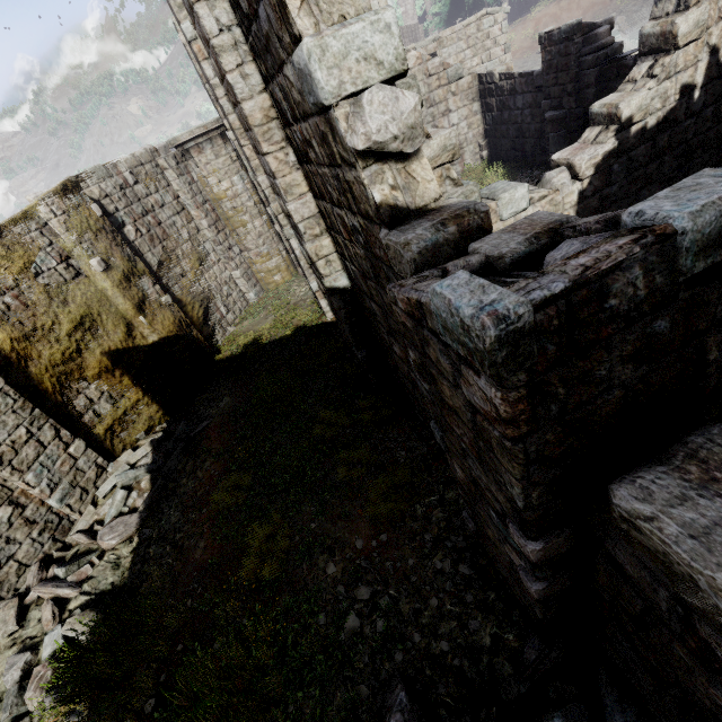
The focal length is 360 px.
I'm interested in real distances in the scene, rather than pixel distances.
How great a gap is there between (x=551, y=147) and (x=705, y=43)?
523 cm

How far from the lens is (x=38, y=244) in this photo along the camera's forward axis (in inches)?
333

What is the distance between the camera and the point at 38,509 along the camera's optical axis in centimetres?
779

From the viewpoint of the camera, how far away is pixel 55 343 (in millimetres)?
8430

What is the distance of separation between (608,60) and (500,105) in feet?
14.7

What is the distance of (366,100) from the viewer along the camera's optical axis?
9.02ft

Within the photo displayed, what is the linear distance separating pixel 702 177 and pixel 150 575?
8.89 metres

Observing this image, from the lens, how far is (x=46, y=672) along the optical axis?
5617mm

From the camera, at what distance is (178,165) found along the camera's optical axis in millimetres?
12625

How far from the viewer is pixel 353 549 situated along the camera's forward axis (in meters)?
5.58

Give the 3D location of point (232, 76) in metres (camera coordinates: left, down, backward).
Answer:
(1.63, -3.63, -4.60)

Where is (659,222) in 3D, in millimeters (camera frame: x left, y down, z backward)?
(-1209, -560, -1463)

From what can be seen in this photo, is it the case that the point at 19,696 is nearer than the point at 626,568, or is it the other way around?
the point at 626,568

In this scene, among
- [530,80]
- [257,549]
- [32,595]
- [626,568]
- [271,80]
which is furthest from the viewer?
[530,80]

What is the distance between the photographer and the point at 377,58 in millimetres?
2811

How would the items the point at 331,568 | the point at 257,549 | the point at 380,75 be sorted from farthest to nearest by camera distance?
the point at 257,549, the point at 331,568, the point at 380,75

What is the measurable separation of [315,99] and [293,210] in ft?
8.39

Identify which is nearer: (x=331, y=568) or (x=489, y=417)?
(x=489, y=417)

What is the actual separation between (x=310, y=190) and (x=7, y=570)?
369 inches

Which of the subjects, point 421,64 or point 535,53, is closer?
point 421,64

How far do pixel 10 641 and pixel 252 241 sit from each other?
12868 mm

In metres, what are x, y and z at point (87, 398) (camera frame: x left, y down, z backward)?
(6.81, 0.94, -8.99)

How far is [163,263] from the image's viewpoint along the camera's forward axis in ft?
38.4
